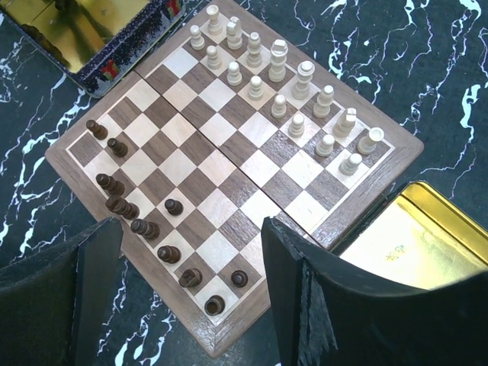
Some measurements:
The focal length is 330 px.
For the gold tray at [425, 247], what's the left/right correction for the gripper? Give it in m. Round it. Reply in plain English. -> Around 0.22 m right.
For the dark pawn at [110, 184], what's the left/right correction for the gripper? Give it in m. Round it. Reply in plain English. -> Around 0.08 m left.
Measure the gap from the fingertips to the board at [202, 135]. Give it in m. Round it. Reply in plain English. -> Around 0.21 m, I'd say.
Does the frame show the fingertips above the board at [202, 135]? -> No.
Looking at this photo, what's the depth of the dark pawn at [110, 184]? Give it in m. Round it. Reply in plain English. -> I'd say 0.32 m.
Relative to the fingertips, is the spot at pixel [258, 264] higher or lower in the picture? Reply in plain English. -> The spot at pixel [258, 264] is lower in the picture.
